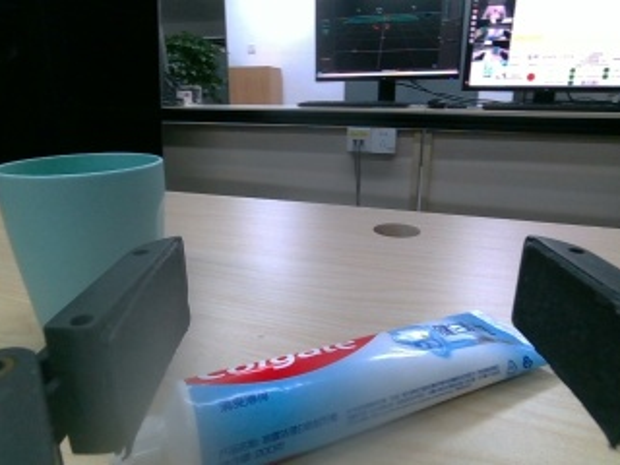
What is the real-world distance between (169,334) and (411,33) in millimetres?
1800

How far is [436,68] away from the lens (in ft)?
5.40

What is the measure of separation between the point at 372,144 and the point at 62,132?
998 millimetres

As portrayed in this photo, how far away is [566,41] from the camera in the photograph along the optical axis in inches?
55.89

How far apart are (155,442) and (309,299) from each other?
6.26 inches

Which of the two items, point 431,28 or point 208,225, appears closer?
point 208,225

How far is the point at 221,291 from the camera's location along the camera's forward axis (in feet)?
1.01

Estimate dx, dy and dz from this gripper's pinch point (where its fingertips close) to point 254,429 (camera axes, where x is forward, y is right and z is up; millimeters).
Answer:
(35, -29, -62)

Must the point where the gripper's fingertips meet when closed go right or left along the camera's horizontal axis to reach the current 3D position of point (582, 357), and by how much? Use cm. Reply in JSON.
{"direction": "right", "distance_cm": 3.9}

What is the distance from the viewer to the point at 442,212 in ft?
4.86

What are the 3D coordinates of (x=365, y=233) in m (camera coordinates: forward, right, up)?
(0.434, 0.057, -0.001)

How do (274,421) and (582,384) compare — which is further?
(274,421)

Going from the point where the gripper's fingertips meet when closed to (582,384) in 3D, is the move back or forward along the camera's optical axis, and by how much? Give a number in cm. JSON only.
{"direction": "back", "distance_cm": 3.6}

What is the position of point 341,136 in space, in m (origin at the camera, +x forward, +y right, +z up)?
(1.479, 0.113, 0.337)

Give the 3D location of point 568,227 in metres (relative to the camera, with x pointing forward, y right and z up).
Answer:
(0.457, 0.284, 0.005)

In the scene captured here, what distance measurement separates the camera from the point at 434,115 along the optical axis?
112.1cm

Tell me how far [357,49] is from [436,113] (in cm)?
77.3

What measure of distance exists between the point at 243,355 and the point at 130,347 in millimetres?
168

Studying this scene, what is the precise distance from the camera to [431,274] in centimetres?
33.7

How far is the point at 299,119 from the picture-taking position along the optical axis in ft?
4.31

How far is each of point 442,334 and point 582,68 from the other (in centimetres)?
161.4

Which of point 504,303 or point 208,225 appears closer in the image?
point 504,303

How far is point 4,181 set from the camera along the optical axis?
7.93 inches

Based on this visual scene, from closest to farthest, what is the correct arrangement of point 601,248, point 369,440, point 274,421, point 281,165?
1. point 274,421
2. point 369,440
3. point 601,248
4. point 281,165

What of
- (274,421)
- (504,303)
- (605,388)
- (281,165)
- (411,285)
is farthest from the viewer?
(281,165)

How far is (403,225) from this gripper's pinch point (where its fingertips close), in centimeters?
36.2

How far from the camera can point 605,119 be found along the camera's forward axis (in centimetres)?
98.1
